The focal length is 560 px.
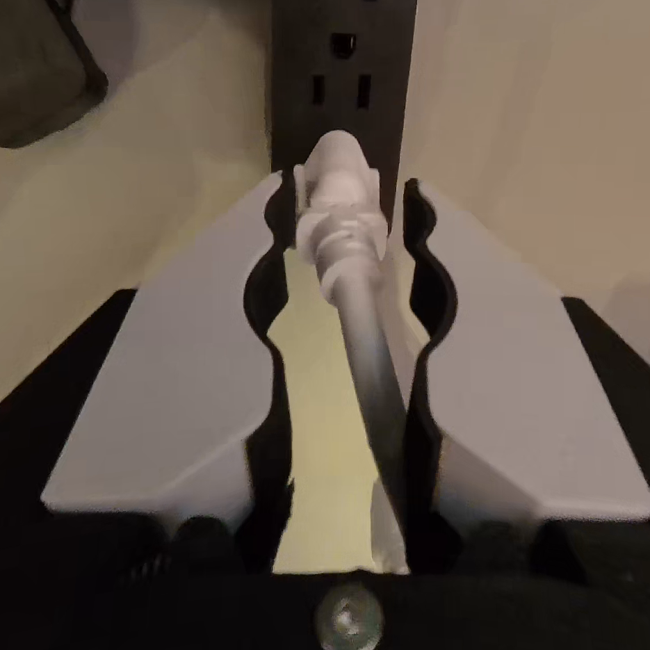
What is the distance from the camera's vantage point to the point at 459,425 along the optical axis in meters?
0.074

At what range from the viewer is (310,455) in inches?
10.20

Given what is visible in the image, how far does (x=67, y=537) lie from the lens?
0.065 m

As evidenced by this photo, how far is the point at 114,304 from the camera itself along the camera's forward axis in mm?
93

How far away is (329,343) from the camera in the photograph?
22.6cm

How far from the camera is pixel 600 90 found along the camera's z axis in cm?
17.0

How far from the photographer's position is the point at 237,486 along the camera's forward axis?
0.243 feet
